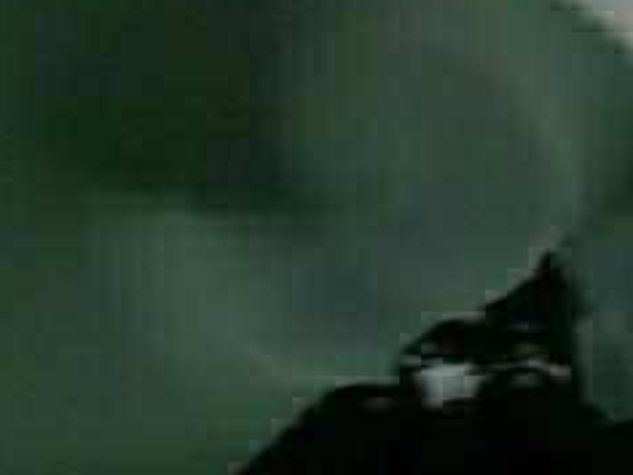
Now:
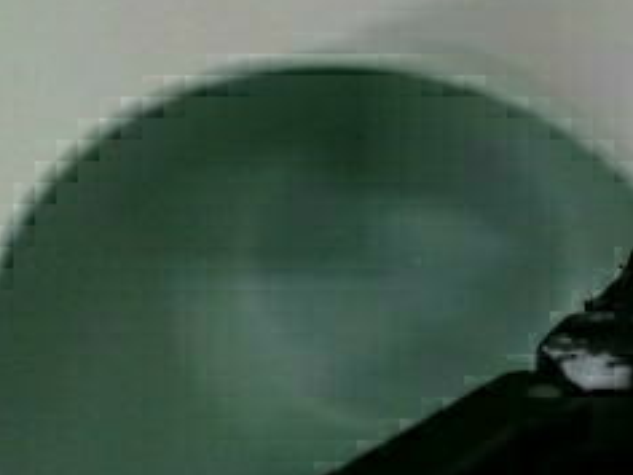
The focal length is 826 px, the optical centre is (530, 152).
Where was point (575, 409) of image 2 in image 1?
on the gripper
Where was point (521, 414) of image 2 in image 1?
on the gripper
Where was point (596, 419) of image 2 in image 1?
on the gripper
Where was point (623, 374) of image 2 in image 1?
on the gripper
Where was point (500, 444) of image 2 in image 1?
on the gripper
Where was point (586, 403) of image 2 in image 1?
on the gripper
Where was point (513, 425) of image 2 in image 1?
on the gripper
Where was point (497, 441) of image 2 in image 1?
on the gripper
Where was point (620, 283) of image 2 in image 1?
on the gripper
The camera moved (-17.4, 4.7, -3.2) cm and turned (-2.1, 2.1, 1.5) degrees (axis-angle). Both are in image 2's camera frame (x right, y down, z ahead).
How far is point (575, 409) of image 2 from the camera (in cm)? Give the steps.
In image 1: it moves with the camera, so can't triangulate
Depth ≈ 10.8 cm
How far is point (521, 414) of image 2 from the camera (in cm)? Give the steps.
In image 1: it moves with the camera, so can't triangulate
Depth ≈ 10.4 cm
